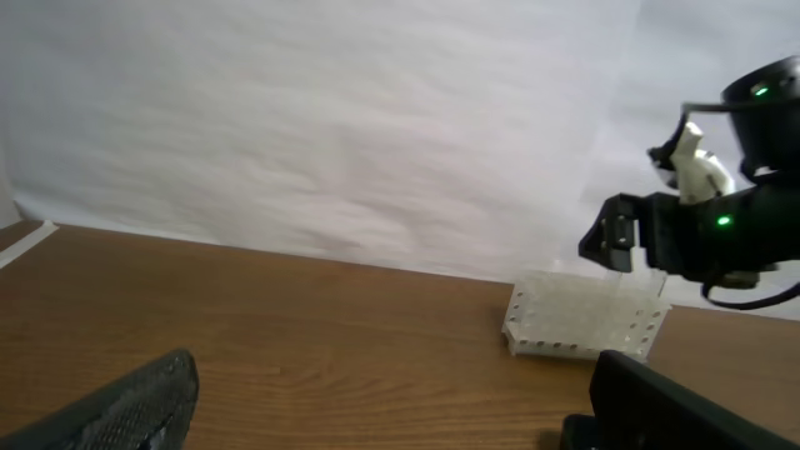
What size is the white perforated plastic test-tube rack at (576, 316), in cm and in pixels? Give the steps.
Real size ≈ 19.1 cm
Edges: (506, 316), (664, 316)
Size in pixels = 664 − 506 = 158 px
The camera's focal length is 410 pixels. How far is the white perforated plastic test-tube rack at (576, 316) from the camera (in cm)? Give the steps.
Distance = focal length × real size / size in pixels = 410 × 19.1 / 158 = 49.6 cm
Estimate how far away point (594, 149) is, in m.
0.59
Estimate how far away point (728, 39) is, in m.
0.53
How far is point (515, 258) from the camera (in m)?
0.67
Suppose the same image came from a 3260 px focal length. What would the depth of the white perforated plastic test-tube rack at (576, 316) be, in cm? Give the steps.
Distance = focal length × real size / size in pixels = 3260 × 19.1 / 158 = 394.1 cm
